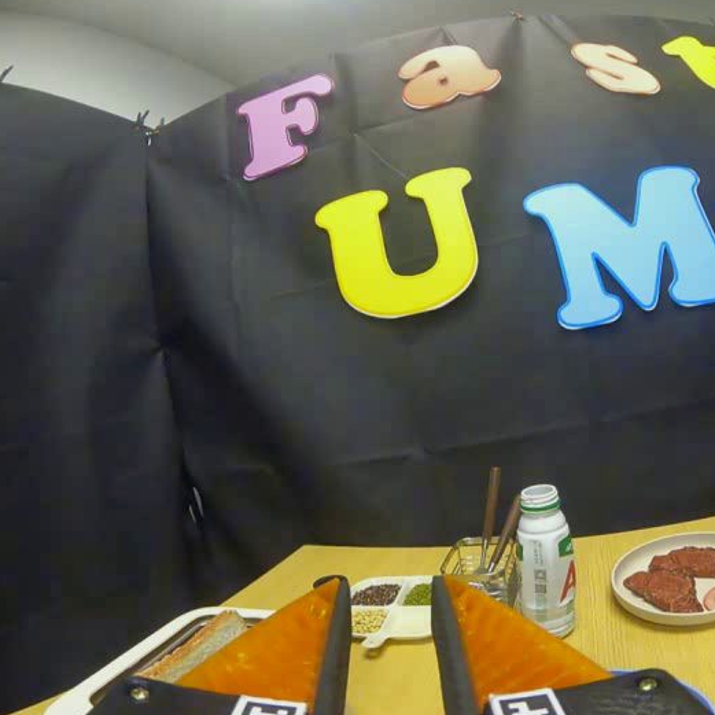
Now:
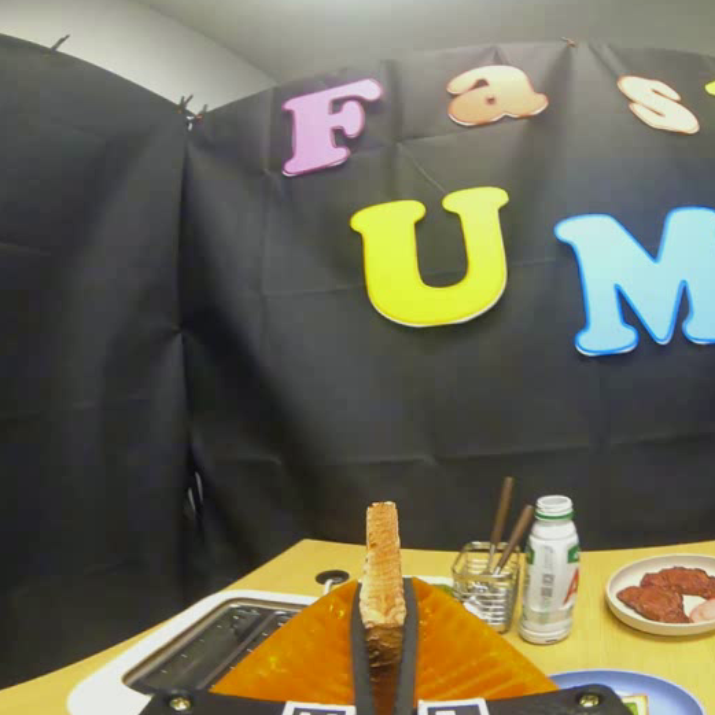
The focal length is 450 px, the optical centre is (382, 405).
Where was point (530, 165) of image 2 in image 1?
[490, 141]
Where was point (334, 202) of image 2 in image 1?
[297, 201]
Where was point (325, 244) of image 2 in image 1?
[292, 245]
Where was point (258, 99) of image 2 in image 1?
[213, 107]
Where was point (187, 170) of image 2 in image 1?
[150, 186]
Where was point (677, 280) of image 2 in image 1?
[657, 243]
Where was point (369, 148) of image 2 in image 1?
[327, 143]
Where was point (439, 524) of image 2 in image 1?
[437, 519]
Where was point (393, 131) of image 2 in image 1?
[348, 122]
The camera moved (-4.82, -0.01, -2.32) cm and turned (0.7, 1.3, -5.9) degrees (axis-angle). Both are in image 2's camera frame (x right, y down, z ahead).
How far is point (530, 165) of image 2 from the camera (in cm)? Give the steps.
In image 1: (490, 141)
Lens distortion: too large to triangulate
Depth by eye ≈ 76.2 cm
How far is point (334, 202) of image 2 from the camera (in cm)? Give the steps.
In image 1: (297, 201)
Lens distortion: too large to triangulate
Depth by eye ≈ 90.7 cm
